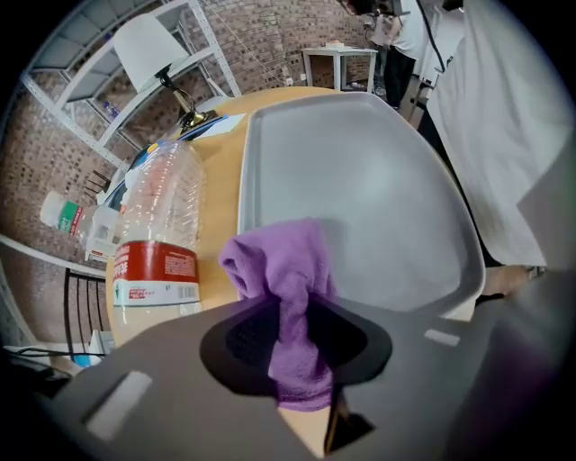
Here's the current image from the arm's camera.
> dist the spot at (180, 226) to the spot at (337, 193) in cm?
19.1
> Camera-to-spot at (329, 235) range in cm?
12.7
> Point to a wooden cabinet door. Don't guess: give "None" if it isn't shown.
None
